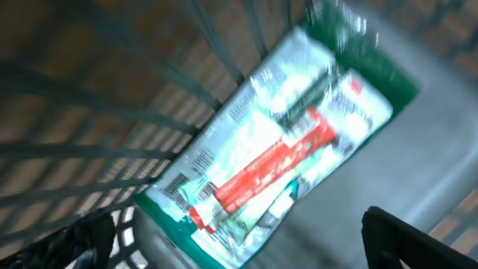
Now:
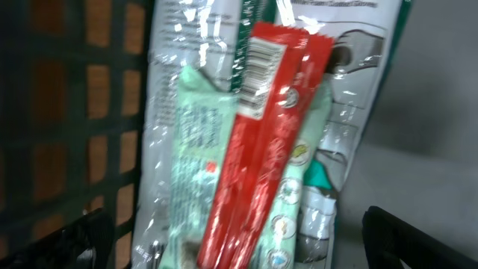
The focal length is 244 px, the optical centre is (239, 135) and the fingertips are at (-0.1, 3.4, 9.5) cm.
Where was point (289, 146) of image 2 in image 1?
[293, 164]
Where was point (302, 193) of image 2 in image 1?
[282, 190]
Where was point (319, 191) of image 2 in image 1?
[289, 194]
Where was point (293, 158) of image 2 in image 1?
[292, 170]
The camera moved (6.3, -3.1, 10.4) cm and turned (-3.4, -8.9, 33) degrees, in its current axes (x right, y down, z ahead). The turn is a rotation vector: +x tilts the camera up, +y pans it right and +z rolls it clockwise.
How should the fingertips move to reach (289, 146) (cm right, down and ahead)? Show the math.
In image 1: (293, 164)
Lens distortion: small
Without the rotation = (293, 164) rotated by (3.4, 8.9, -33) degrees = (336, 105)
Parallax in x = 336 - 289 = 47 px
Pixels from centre = 336 - 239 = 97 px
Depth = (focal length * move right - pixels from centre * move ahead) / parallax = (244 * 6.3 - 97 * 10.4) / 47 = (1537.2 - 1008.8) / 47 = 528.4 / 47 = 11.2 cm
Right of the camera = (x - centre x) * depth / focal length = (289 - 239) * 11.2 / 244 = 2.3 cm
Down from the camera = (y - centre y) * depth / focal length = (146 - 135) * 11.2 / 244 = 0.5 cm
Offset = (right, down, depth) - fingertips = (2.3, 0.5, 11.2) - (-0.1, 3.4, 9.5) = (2.4, -2.9, 1.7) cm
Would the fingertips close on that exact spot? no
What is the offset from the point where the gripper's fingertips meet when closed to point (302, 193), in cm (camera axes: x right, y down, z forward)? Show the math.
In image 1: (282, 190)
Lens distortion: small
Without the rotation = (282, 190) rotated by (3.4, 8.9, -33) degrees = (340, 134)
Parallax in y = 134 - 193 = -59 px
Pixels from centre = 134 - 135 = -1 px
Depth = (focal length * move down - pixels from centre * move ahead) / parallax = (244 * (-3.1) - (-1) * 10.4) / (-59) = (-756.4 - (-10.4)) / (-59) = -746 / (-59) = 12.6 cm
Right of the camera = (x - centre x) * depth / focal length = (302 - 239) * 12.6 / 244 = 3.3 cm
Down from the camera = (y - centre y) * depth / focal length = (193 - 135) * 12.6 / 244 = 3.0 cm
Offset = (right, down, depth) - fingertips = (3.3, 3.0, 12.6) - (-0.1, 3.4, 9.5) = (3.4, -0.4, 3.1) cm
Would the fingertips close on that exact spot? no
